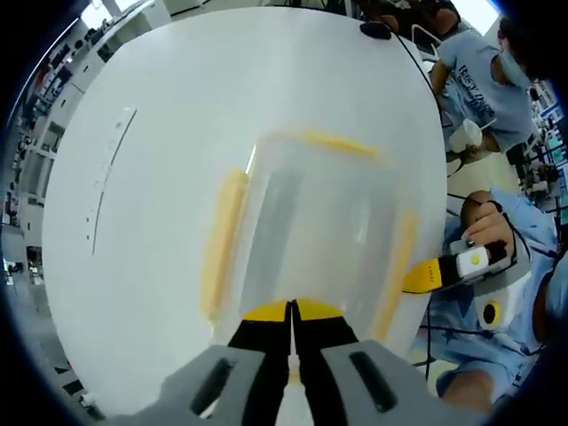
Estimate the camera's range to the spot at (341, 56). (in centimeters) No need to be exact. About 24 cm from the camera.
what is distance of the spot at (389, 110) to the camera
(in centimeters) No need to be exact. I'd estimate 22 cm.
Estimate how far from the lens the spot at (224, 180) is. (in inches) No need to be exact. Approximately 8 in.
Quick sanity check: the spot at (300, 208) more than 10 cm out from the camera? yep
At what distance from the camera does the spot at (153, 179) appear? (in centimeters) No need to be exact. That's 21 cm.
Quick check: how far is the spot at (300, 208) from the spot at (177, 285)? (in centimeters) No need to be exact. 18 cm
